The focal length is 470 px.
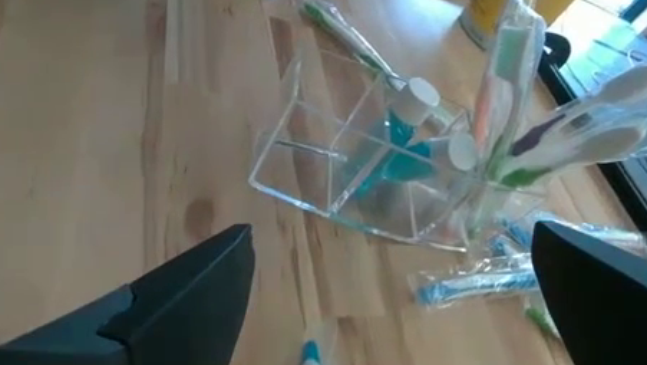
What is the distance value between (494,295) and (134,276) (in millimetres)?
236

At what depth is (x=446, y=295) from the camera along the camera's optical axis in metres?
0.307

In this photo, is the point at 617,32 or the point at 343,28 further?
the point at 617,32

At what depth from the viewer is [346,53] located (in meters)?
0.434

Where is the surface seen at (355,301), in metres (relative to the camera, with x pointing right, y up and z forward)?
(0.019, -0.070, 0.278)

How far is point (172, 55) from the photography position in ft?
1.090

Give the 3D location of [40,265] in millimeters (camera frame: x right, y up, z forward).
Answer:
(-127, -37, 219)

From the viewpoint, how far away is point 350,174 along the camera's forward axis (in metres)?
0.317

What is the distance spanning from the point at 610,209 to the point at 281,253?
0.394 m

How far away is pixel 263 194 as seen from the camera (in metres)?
0.296

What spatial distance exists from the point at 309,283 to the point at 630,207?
0.416 m

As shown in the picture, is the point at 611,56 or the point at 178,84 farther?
the point at 611,56

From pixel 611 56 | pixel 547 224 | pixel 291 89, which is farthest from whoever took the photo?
pixel 611 56

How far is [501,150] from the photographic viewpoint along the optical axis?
10.07 inches

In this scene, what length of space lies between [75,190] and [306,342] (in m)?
0.143

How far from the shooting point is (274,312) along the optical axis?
25.3 cm

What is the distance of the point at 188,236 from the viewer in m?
0.258

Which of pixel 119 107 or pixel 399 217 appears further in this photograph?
pixel 399 217

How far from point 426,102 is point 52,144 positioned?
0.674ft

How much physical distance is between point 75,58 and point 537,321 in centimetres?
36.0

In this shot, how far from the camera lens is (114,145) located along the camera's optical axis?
27.0cm

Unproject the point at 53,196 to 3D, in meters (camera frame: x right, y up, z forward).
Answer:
(-0.133, -0.006, 0.240)

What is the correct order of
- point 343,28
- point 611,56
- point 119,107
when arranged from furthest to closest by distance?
point 611,56 → point 343,28 → point 119,107
